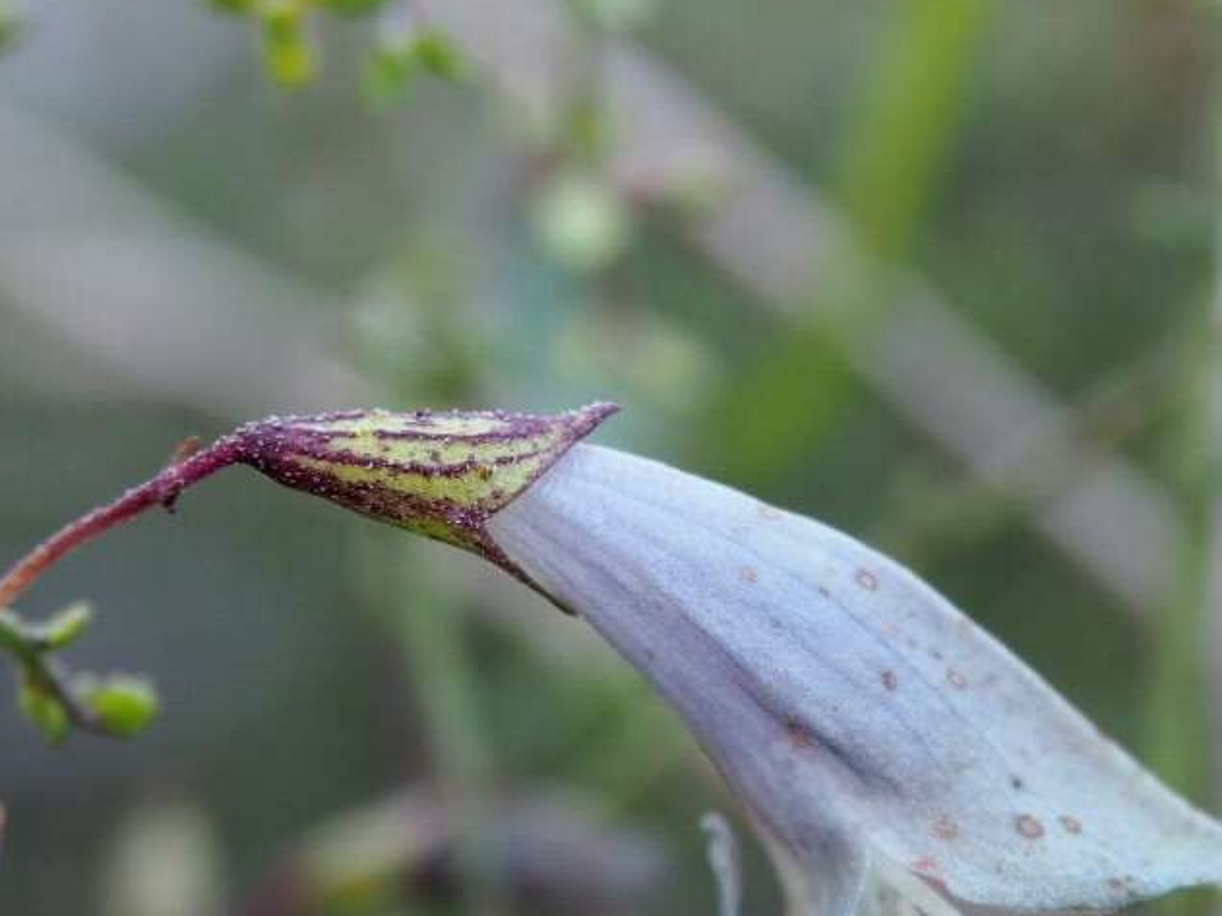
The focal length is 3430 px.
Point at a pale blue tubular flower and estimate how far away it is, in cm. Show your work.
Location: (856, 732)
Edges: (531, 487), (1116, 907)
Apparent size = √((1116 - 531)² + (907 - 487)²) = 720 px
Actual size ≈ 2.0 cm
Distance = focal length × actual size / apparent size = 3430 × 2.0 / 720 = 9.5 cm
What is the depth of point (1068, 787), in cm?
9.4
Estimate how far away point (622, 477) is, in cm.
9.6
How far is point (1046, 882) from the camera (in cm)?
9.2
